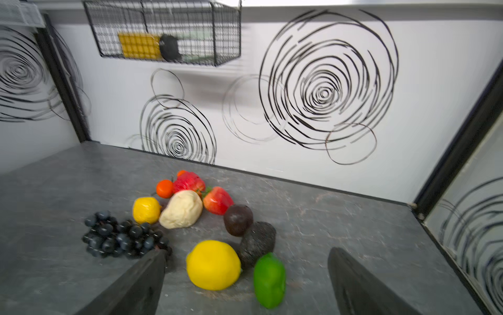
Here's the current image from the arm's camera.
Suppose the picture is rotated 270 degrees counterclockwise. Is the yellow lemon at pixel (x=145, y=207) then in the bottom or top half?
top
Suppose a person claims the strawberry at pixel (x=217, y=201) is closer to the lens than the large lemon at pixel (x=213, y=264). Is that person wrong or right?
wrong
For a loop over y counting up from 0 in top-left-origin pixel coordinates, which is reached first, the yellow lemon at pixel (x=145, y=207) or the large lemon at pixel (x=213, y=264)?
the yellow lemon
